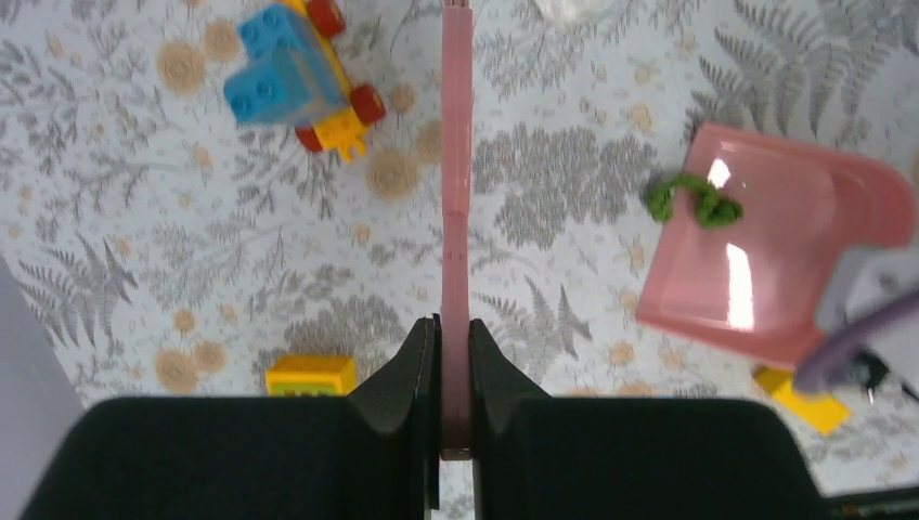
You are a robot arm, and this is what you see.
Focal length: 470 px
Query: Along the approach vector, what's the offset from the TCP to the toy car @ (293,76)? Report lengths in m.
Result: 0.154m
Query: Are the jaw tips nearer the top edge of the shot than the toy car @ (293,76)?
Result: no
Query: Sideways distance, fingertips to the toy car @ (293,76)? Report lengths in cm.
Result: left by 8.8cm
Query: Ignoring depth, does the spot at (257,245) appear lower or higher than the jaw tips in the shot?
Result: higher
